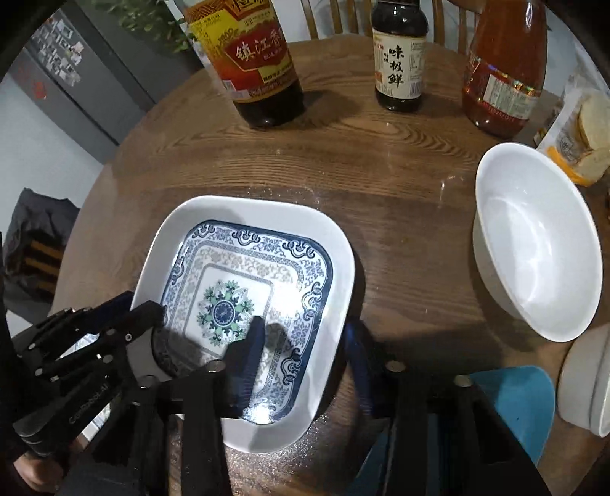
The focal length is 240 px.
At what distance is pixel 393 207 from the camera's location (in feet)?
0.471

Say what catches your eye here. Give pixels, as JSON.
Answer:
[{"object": "orange sauce bottle", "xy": [503, 69]}, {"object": "vinegar bottle", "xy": [256, 57]}, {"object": "large white bowl", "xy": [534, 248]}, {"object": "snack bag", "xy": [583, 134]}, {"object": "teal plate", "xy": [511, 397]}, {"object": "soy sauce bottle", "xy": [398, 57]}]

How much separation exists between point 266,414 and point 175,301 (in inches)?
4.01

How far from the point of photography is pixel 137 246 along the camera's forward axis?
189 millimetres

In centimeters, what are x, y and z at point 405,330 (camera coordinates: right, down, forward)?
(5.8, 3.9, 12.0)

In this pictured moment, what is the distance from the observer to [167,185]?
204 millimetres

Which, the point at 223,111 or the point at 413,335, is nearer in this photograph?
the point at 413,335

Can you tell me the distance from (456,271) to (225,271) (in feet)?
0.487

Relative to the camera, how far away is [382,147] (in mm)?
161

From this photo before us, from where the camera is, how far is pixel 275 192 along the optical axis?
0.549 ft

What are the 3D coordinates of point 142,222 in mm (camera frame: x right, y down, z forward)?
(-164, -39, 197)

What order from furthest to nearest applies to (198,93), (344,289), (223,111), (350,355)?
(198,93), (223,111), (344,289), (350,355)

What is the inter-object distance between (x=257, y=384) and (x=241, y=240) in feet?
0.303

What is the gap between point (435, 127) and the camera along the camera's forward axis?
0.517ft

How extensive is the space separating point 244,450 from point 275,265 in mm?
113

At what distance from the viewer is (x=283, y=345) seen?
12.9 centimetres

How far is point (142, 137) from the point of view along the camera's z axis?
0.270 m

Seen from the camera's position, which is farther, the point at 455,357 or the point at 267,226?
the point at 267,226
